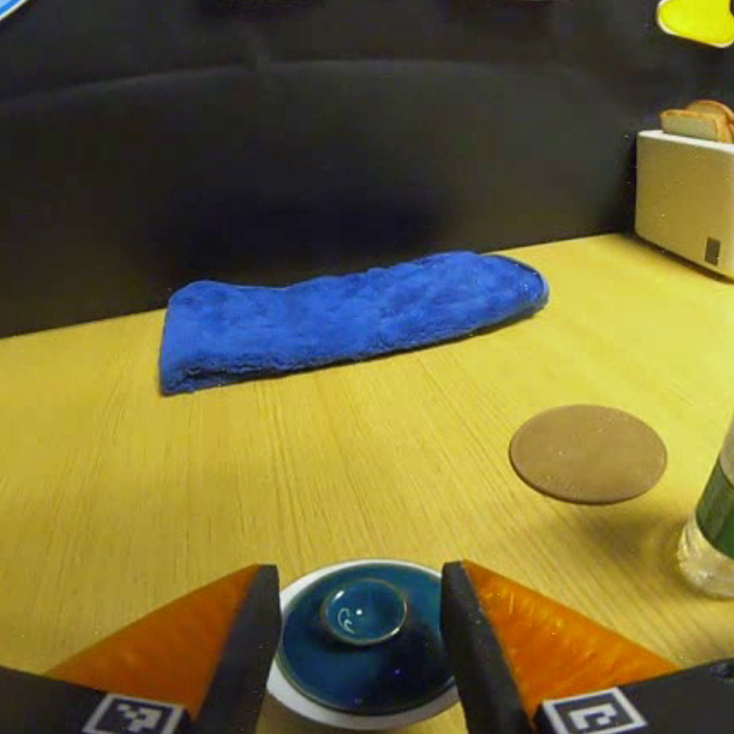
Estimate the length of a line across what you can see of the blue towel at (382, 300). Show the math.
Real span ≈ 34.0 cm
Edge pixels: (162, 342), (535, 272)
Span in pixels = √((535 − 162)² + (342 − 272)²) = 380 px
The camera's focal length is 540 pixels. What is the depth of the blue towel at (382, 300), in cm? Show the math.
Distance from the camera = focal length × real span / span in pixels = 540 × 34.0 / 380 = 48.3 cm
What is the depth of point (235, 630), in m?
0.108
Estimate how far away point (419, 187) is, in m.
0.538
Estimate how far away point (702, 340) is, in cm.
38.3
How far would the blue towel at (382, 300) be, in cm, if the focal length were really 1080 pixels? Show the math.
Distance from the camera = focal length × real span / span in pixels = 1080 × 34.0 / 380 = 96.6 cm
